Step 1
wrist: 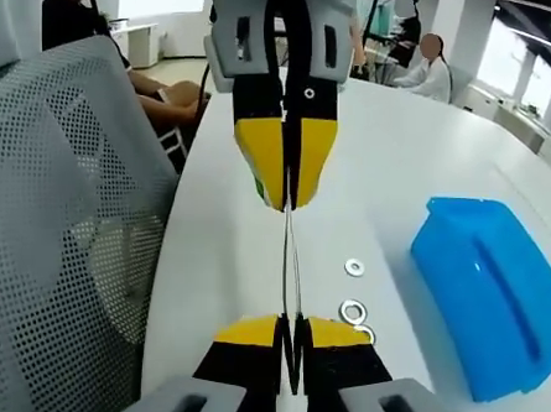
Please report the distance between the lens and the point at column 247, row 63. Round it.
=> Roughly 0.11 m.
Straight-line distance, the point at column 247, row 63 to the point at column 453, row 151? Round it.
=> Roughly 0.47 m.
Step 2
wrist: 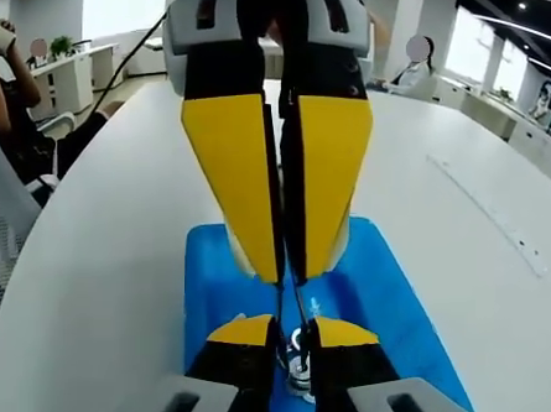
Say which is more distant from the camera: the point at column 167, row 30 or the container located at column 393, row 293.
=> The container located at column 393, row 293.
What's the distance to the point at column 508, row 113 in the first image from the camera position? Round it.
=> Roughly 1.95 m.
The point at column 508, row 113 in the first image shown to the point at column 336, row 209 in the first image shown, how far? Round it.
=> Roughly 3.27 m.
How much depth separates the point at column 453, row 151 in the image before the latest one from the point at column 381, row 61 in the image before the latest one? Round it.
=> Roughly 1.58 m.
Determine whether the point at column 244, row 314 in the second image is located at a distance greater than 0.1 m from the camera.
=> Yes.
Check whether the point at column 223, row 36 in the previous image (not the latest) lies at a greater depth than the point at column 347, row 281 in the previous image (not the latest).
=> No.
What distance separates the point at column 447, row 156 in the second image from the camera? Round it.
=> Roughly 0.42 m.
